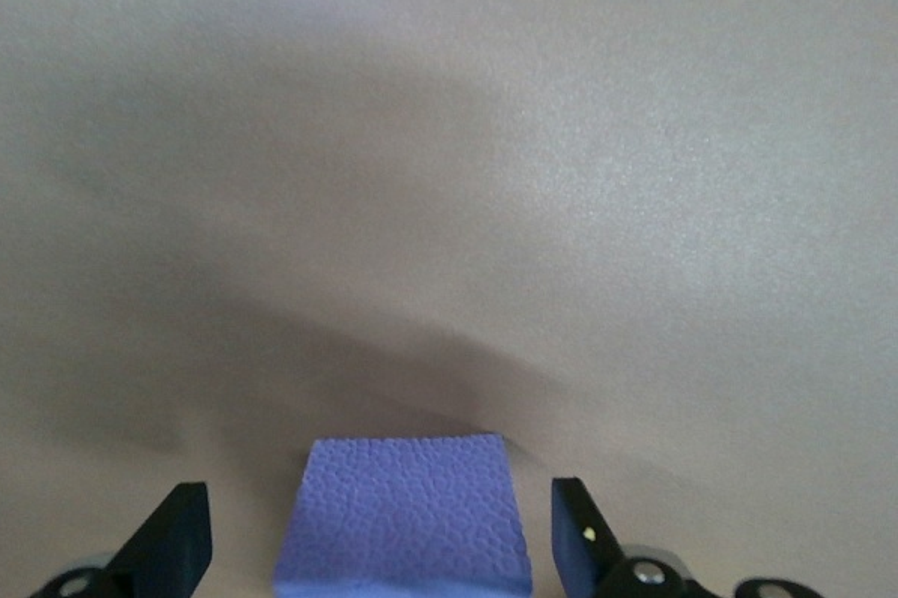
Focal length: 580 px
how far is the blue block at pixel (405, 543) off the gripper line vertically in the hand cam 0.002m down
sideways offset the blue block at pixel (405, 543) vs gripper 0.007m to the right
